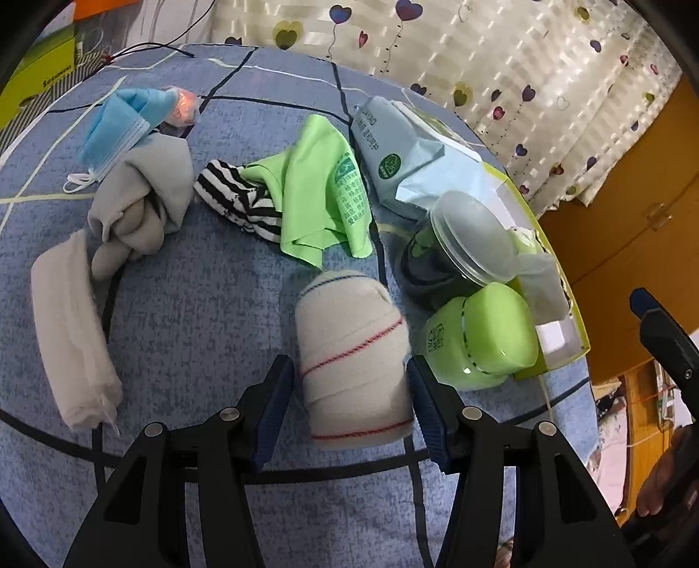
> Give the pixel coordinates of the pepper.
no pepper in view
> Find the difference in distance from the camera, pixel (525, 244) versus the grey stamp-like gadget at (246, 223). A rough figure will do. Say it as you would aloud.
not in view
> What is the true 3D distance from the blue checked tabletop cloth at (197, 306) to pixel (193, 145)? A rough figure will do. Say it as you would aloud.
fourteen centimetres
